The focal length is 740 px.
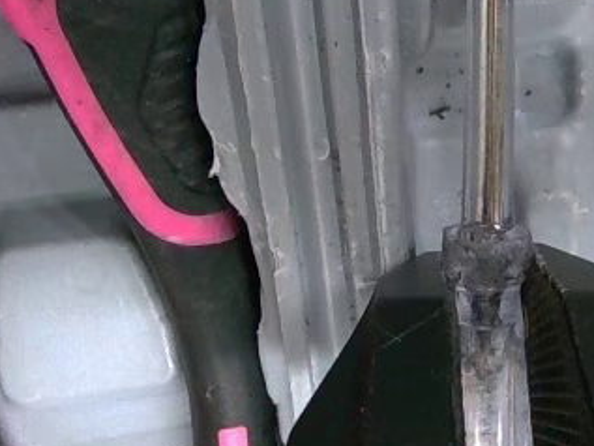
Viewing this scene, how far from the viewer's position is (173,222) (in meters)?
0.101

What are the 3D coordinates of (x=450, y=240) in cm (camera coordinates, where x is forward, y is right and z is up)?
(9.6, 2.0, -0.2)

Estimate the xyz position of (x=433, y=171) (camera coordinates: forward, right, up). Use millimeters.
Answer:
(105, 20, 7)

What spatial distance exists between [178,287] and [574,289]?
54mm

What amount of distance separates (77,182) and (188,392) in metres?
0.035

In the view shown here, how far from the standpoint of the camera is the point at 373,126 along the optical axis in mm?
99

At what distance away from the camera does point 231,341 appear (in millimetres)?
108

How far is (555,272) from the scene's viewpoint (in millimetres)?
83

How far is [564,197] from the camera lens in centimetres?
10.9

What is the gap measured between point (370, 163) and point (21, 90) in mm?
48

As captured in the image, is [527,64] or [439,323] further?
[527,64]

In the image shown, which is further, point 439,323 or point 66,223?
point 66,223

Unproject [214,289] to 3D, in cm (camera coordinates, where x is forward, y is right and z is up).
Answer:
(10.5, -1.1, -0.9)

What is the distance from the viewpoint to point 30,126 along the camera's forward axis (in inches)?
4.26

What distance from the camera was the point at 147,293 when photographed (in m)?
0.116

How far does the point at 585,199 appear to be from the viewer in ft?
0.358

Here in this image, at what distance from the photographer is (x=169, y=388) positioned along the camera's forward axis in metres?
0.122

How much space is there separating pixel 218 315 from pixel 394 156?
0.033 metres

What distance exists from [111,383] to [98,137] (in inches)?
1.74

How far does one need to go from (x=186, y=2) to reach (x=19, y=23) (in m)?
0.020
